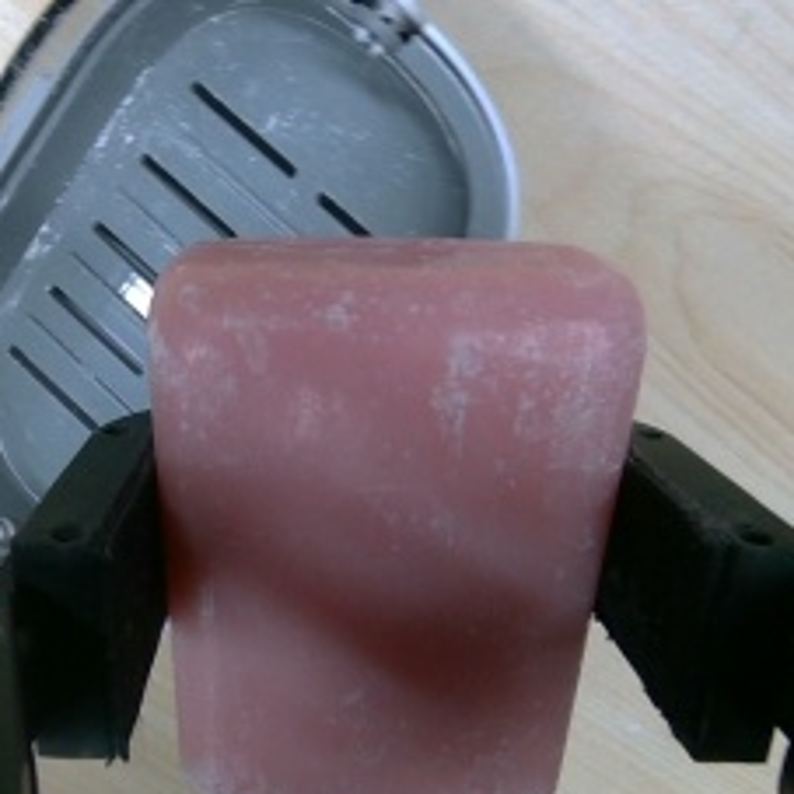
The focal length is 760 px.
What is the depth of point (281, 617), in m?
0.087
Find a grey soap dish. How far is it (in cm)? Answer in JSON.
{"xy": [201, 120], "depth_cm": 15.6}
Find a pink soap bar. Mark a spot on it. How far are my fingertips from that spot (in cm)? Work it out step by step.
Where the fingertips would meet: pixel (370, 463), depth ≈ 11.2 cm
Pink soap bar: pixel (397, 379), depth ≈ 7.6 cm
Ahead = object depth − fingertip depth = 7.6 − 11.2 = -3.6 cm
Right of the fingertips ≈ 0.0 cm
Down from the fingertips ≈ -1.0 cm
Straight-line distance = √(ahead² + right² + down²) = √((-3.6)² + 0.0² + (-1.0)²) = 3.7 cm
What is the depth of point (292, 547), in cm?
8.4
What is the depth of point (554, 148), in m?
0.166
